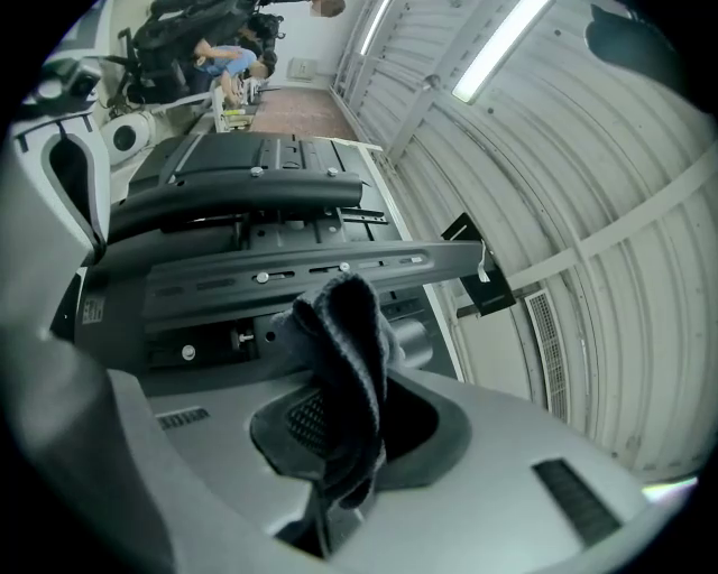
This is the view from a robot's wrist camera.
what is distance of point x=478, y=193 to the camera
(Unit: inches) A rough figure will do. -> 48 in
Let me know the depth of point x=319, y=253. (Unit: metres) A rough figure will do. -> 0.19 m
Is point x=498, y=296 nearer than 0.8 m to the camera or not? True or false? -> true
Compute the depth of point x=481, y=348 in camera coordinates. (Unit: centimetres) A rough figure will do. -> 109 cm
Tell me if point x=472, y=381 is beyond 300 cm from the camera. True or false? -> false
